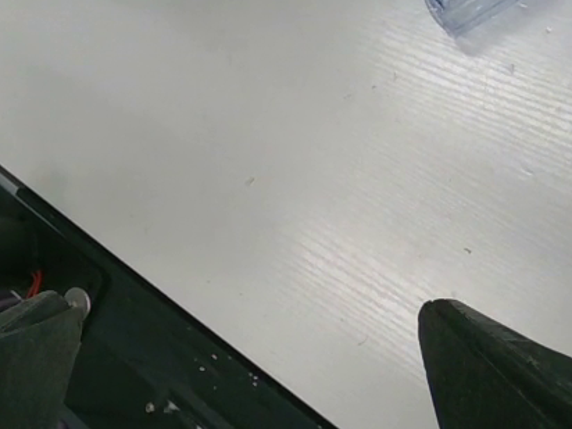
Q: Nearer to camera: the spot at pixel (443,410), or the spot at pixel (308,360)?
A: The spot at pixel (443,410)
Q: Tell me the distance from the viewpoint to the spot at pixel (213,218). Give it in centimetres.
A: 44.5 cm
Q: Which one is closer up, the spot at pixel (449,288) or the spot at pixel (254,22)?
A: The spot at pixel (449,288)
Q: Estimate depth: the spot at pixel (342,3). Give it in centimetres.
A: 40.2 cm
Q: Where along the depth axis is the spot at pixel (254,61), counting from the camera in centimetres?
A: 43.1 cm
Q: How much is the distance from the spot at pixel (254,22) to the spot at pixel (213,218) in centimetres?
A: 14.5 cm
